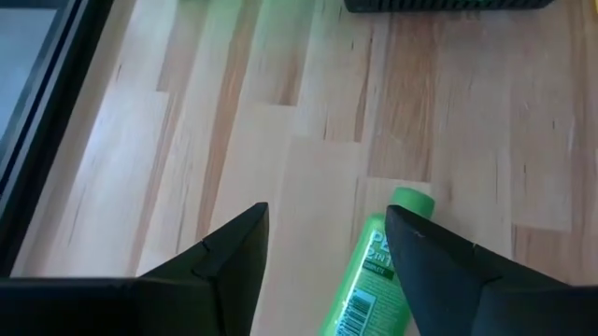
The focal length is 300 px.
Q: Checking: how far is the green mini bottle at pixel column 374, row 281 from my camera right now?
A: 0.148 metres.
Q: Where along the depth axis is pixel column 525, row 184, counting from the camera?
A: 0.172 metres.
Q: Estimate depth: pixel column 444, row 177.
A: 0.180 metres.
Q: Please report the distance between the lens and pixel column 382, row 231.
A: 0.155 metres.
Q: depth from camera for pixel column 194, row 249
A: 0.071 metres.
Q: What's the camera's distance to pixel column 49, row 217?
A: 0.219 metres.
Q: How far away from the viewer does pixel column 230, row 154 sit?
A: 0.208 metres.
